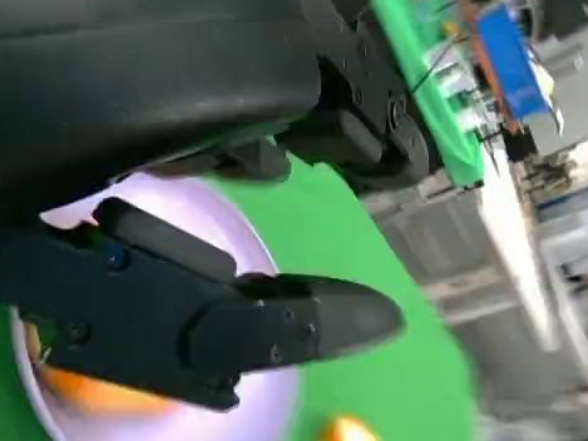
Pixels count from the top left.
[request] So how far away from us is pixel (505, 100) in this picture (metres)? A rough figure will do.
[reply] 1.06 metres
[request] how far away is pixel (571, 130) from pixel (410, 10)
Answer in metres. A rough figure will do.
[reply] 0.62 metres
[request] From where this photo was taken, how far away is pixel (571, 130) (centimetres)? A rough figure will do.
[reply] 128 centimetres
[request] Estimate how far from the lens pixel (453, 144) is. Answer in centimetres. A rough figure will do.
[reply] 102 centimetres
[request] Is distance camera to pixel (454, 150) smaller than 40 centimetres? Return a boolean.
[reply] False
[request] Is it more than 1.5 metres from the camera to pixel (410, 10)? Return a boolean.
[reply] False
